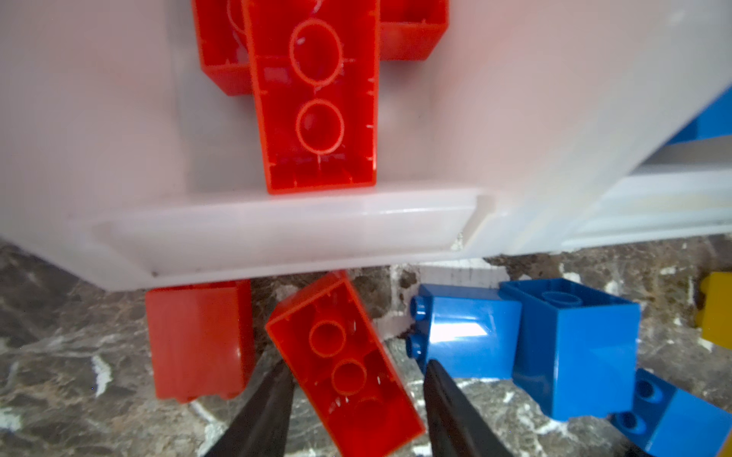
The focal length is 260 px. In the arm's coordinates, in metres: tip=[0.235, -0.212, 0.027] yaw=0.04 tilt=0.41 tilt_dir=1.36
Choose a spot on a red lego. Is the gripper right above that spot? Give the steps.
Red lego: at (321, 332)
Going straight down, the gripper lands at: (354, 376)
Offset right in the image: about -0.012 m
Offset up in the image: about 0.018 m
Image right, in the arm's axes = (cos(yaw), sin(yaw)) = (cos(0.04), sin(0.04)) = (0.999, 0.040)
Image up, in the arm's axes = (-sin(yaw), cos(yaw)) = (-0.040, 0.999)
Move = offset right * image right + offset up * image up = -0.012 * (0.999, 0.040) + 0.018 * (-0.040, 0.999) = (-0.013, 0.018) m
Target = tip + move = (0.235, -0.212) + (-0.013, 0.018) = (0.222, -0.194) m
Distance to move = sqrt((-0.013)^2 + 0.018^2) = 0.022 m
Lined up (within 0.02 m)? 0.022 >= 0.02, so no
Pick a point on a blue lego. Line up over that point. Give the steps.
Blue lego: at (578, 335)
Going straight down, the gripper lands at: (354, 376)
Offset right in the image: about 0.078 m
Offset up in the image: about 0.015 m
Image right, in the arm's axes = (cos(yaw), sin(yaw)) = (cos(0.04), sin(0.04)) = (0.999, 0.040)
Image up, in the arm's axes = (-sin(yaw), cos(yaw)) = (-0.040, 0.999)
Move = offset right * image right + offset up * image up = 0.078 * (0.999, 0.040) + 0.015 * (-0.040, 0.999) = (0.077, 0.018) m
Target = tip + move = (0.235, -0.212) + (0.077, 0.018) = (0.312, -0.194) m
Distance to move = sqrt(0.077^2 + 0.018^2) = 0.079 m
Lined up already (within 0.02 m)? 0.079 >= 0.02, so no
